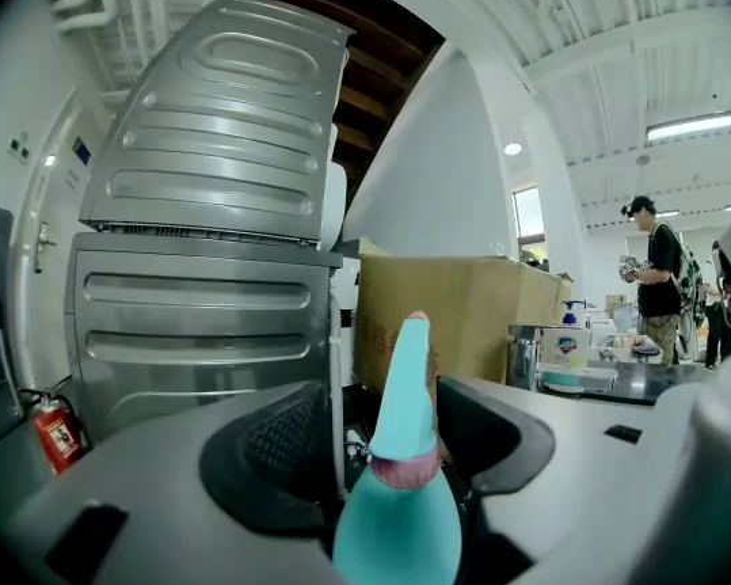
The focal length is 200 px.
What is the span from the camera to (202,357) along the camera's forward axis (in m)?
0.290

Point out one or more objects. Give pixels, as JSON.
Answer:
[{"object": "spray bottle", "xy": [400, 516]}]

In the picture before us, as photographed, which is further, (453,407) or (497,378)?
(497,378)

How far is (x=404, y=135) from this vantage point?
4.498 feet

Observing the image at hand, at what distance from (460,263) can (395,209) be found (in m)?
1.283

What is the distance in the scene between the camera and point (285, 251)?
14.19 inches

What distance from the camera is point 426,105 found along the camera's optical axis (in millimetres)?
1146

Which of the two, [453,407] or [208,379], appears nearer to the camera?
[453,407]

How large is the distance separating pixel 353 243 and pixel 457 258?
2.996 ft

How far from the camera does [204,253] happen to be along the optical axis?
291mm

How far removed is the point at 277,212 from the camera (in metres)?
0.356

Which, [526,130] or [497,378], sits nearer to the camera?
[497,378]

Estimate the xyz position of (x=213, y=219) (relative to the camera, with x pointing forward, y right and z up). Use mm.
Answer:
(298, -263, 123)

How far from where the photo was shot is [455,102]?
37.20 inches

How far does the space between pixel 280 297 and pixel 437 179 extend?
1.210 meters

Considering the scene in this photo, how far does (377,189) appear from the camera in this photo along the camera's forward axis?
5.652 feet

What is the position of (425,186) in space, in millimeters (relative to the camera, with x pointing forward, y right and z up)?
(1219, 390, 700)

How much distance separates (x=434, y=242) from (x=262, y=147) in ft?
3.423
